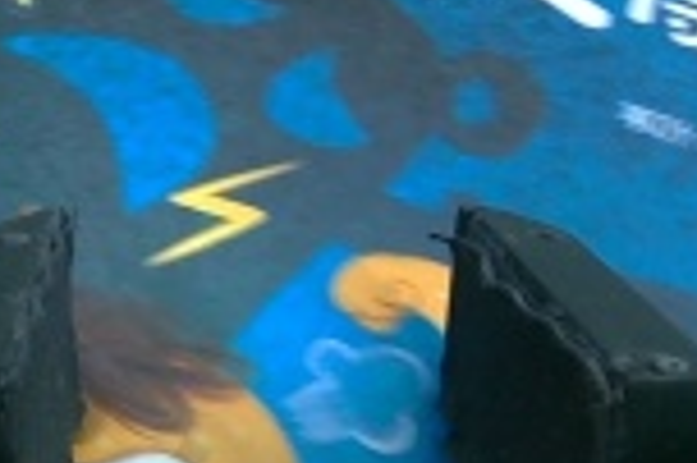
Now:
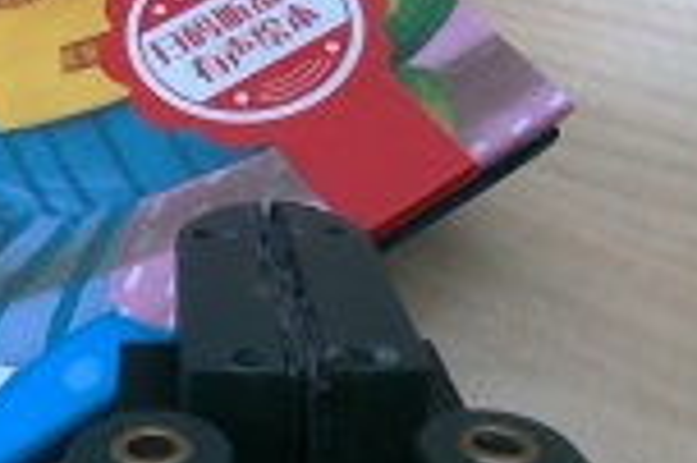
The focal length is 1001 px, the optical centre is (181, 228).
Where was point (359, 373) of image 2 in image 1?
on the gripper
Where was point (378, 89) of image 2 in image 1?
out of view
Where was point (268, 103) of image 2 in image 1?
out of view
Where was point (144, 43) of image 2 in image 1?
out of view
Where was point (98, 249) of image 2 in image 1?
out of view
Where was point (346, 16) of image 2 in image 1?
out of view
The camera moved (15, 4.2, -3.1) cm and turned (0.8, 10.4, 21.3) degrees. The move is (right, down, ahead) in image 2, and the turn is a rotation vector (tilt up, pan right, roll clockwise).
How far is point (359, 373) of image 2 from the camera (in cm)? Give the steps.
In image 1: it moves with the camera, so can't triangulate
Depth ≈ 7.1 cm
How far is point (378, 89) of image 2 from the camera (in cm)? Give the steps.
In image 1: out of view, so can't triangulate
Depth ≈ 10.7 cm
